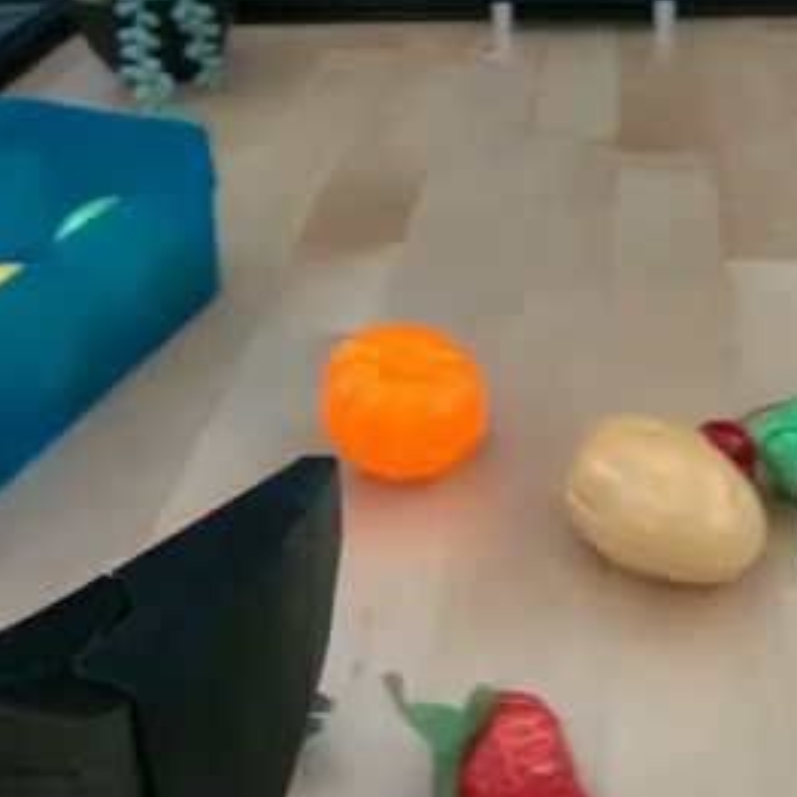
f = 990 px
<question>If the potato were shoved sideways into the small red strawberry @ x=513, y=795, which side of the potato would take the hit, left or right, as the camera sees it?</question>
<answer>left</answer>
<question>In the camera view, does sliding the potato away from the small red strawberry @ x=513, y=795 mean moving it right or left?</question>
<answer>right</answer>
